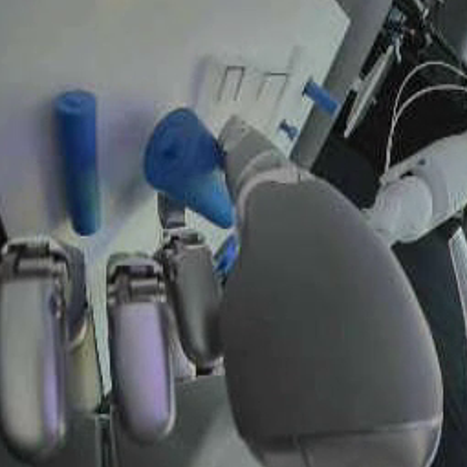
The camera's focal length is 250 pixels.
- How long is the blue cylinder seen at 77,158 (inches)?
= 1.9
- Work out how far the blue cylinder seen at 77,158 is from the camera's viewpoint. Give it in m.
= 0.074
